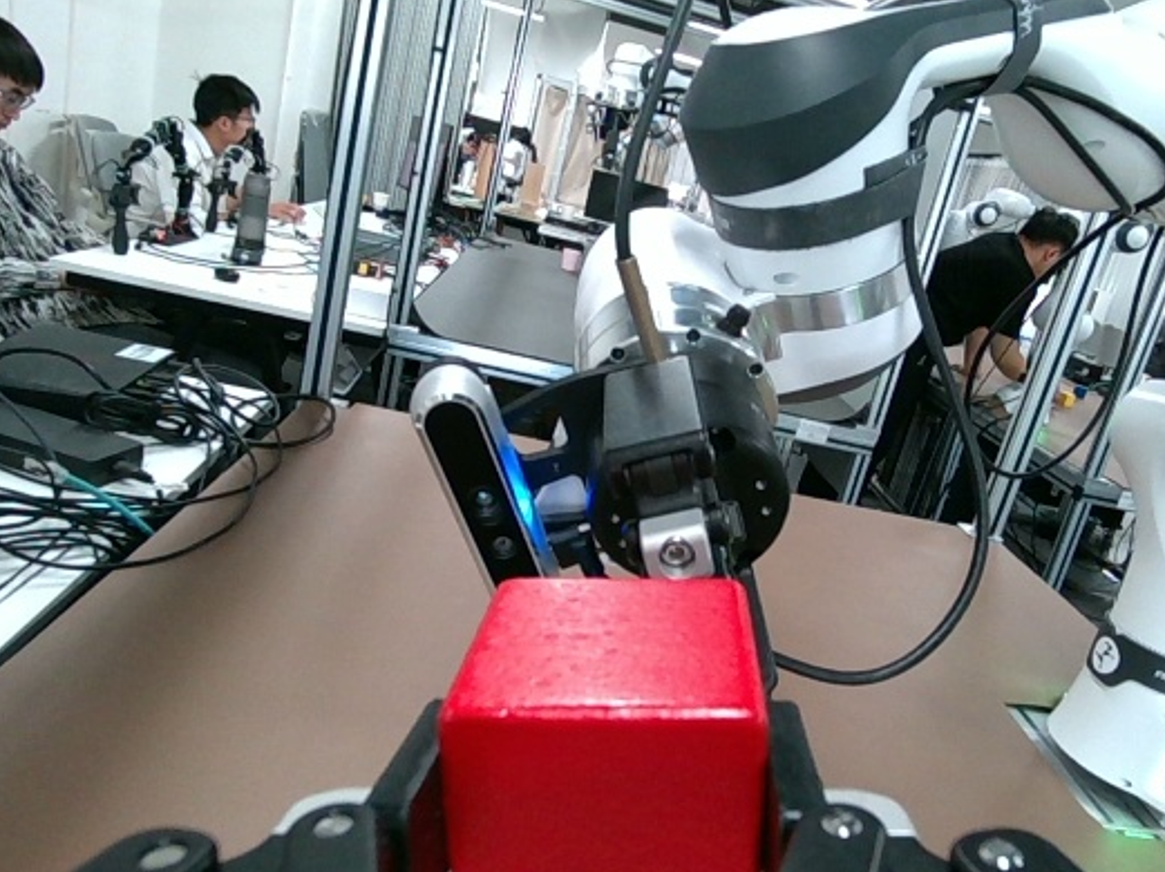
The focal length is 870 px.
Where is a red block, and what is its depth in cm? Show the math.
Pixel: (604, 709)
Edge pixels: (441, 762), (765, 762)
Size in the image = 765 - 441 = 324 px
Actual size ~ 4.9 cm
Depth = focal length * actual size / size in the image = 870 * 4.9 / 324 = 13.2 cm
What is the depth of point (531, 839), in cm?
13.1
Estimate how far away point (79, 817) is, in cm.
54.2
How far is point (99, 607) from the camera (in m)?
0.751
